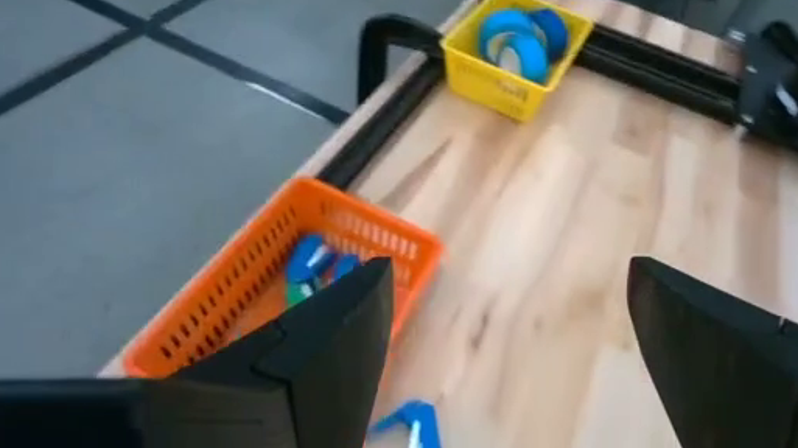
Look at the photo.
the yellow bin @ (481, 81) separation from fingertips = 39.3 cm
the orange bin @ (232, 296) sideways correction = 15.6 cm left
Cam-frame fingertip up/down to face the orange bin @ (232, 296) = down
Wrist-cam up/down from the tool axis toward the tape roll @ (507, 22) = up
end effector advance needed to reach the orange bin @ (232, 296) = 17.1 cm
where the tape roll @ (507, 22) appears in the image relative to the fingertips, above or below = above
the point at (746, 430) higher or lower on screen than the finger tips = lower
